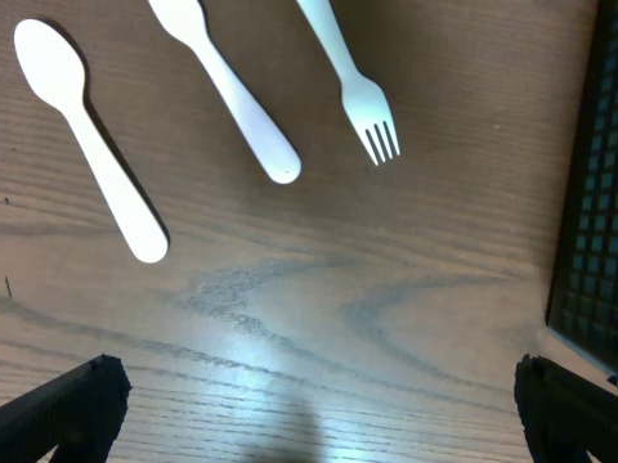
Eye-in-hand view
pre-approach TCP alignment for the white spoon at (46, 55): left 6.6 in, up 2.3 in
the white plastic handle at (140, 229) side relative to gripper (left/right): left
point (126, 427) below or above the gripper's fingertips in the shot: below
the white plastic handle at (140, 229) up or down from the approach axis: down
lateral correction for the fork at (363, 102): right
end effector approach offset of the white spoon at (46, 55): 8.1 in
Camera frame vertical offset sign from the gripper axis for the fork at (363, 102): up
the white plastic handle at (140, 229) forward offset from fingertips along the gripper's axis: 6.5 in
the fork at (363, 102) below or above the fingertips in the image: above
